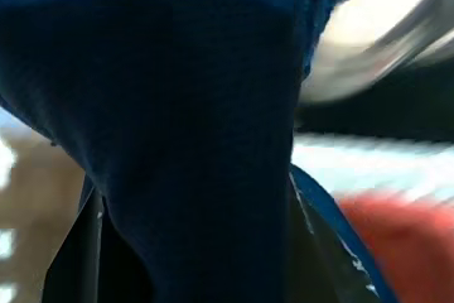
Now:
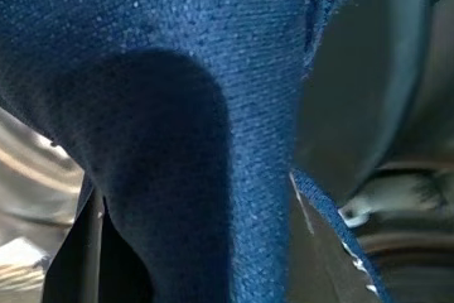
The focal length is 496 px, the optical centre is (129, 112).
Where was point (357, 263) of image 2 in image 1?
on the gripper
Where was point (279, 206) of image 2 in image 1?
on the gripper
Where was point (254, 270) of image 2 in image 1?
moved
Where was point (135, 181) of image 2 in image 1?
on the gripper
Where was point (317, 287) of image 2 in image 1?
on the gripper
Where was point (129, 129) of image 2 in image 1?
on the gripper
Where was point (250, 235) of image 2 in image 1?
moved
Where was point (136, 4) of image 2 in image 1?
moved
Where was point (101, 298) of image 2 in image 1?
on the gripper
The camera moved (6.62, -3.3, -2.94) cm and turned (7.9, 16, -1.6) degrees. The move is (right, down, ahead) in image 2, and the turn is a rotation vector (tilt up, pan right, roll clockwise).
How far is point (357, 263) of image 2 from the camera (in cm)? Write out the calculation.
Match in image 1: it moves with the camera, so can't triangulate
Depth ≈ 7.5 cm
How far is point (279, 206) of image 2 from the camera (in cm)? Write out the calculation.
Match in image 1: it moves with the camera, so can't triangulate
Depth ≈ 6.6 cm
